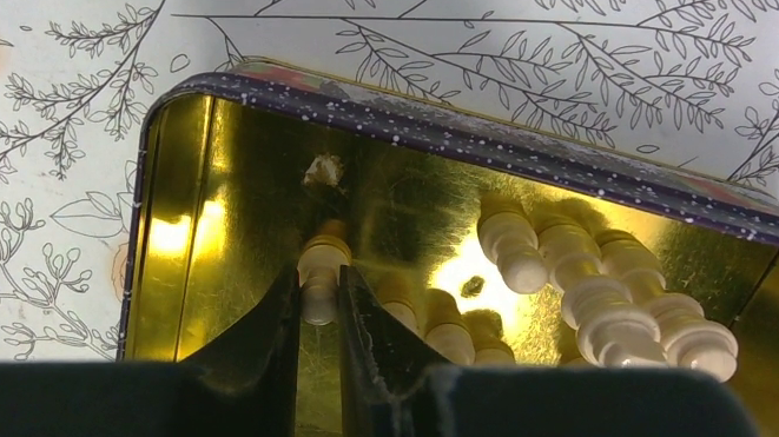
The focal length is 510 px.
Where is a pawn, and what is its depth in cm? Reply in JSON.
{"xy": [699, 341], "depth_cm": 10.9}
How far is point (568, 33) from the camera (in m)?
0.14
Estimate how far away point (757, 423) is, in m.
0.14
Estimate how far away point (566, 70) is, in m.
0.14
